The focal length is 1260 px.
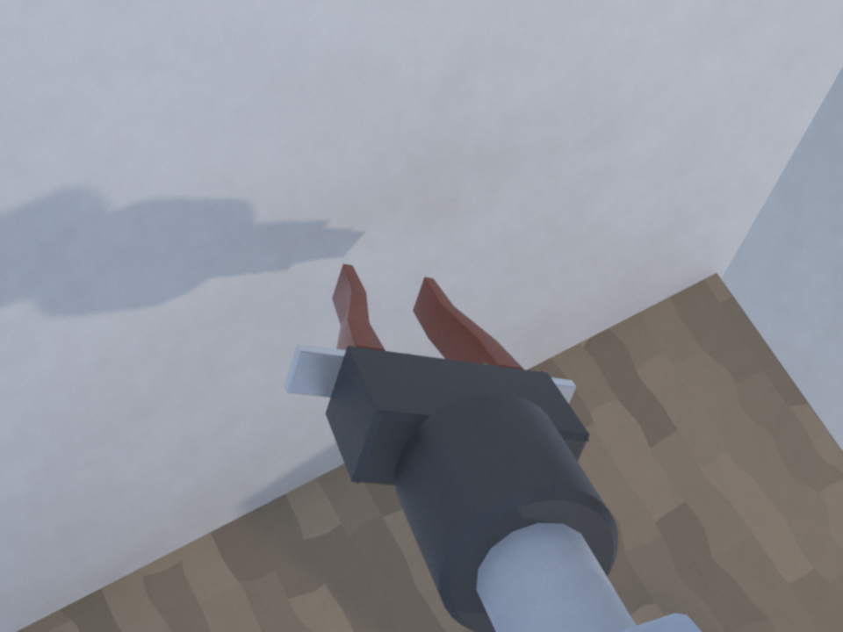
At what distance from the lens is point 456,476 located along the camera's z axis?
42.3 centimetres

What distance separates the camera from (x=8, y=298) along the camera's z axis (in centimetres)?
49.8

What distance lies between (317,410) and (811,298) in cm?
110.2

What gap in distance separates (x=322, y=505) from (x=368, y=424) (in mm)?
466

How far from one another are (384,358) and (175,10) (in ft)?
0.509

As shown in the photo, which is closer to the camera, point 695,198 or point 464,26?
point 464,26

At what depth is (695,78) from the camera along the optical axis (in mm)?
653

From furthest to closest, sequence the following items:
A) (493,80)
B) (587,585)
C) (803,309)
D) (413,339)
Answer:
(803,309)
(413,339)
(493,80)
(587,585)

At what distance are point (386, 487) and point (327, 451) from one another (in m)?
0.062

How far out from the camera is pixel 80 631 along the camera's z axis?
0.866 m

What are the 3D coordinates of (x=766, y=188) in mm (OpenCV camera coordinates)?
(238, -88, 872)

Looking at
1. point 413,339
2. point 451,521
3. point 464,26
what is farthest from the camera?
point 413,339

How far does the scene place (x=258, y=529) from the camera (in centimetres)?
89.8

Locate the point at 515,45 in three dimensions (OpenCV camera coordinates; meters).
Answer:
(0.039, -0.114, 0.530)

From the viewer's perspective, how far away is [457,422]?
1.448 feet

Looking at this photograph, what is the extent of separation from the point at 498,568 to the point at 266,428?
390 mm

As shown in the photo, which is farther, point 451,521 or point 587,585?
point 451,521

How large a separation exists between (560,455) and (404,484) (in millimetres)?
58

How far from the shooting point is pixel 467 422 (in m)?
0.440

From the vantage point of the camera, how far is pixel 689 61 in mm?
633

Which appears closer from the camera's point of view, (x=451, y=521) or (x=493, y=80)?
(x=451, y=521)

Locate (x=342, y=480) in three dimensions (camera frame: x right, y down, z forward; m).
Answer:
(-0.058, 0.119, 0.915)

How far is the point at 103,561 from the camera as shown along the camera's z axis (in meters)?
0.831
